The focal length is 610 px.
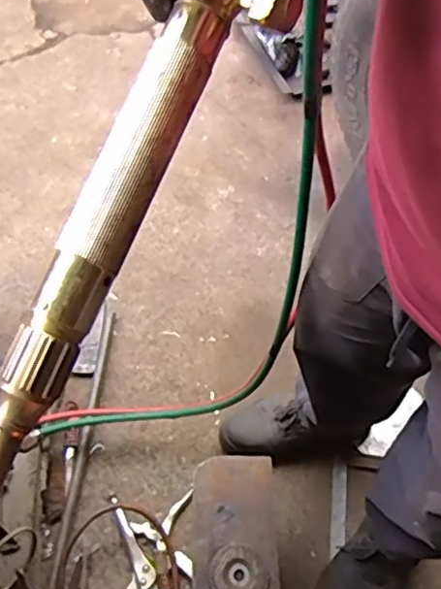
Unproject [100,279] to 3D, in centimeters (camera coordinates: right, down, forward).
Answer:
(-4.8, -0.6, 24.6)

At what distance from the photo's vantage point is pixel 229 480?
0.966 metres

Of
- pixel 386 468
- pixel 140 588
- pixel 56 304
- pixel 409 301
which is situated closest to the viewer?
pixel 56 304

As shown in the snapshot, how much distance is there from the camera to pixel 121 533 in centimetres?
116.6

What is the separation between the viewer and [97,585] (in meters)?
1.116

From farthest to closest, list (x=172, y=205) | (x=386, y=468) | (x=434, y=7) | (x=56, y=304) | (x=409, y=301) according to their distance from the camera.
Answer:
(x=172, y=205) → (x=386, y=468) → (x=409, y=301) → (x=434, y=7) → (x=56, y=304)

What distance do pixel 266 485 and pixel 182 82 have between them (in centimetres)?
81.7

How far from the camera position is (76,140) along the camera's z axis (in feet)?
5.660

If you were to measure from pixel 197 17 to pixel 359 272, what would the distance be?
43.7 centimetres

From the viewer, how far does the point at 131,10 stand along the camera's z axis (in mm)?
2112

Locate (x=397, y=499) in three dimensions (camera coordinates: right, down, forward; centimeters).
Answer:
(24.1, 27.7, 85.4)

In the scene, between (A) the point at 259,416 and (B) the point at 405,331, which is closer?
(B) the point at 405,331

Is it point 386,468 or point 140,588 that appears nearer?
point 386,468

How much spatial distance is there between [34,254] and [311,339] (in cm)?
88.1

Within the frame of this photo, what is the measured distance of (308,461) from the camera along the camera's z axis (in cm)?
122.4

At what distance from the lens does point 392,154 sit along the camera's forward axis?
0.368 m

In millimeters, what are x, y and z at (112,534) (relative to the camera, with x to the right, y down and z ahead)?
(-202, 447, 1164)

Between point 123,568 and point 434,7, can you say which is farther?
point 123,568

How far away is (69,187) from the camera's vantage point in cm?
162.4

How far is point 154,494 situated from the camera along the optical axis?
1.196 meters

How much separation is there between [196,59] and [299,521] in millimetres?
1075

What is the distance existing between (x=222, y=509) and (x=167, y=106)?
80.0cm

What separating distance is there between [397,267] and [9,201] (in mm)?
1324
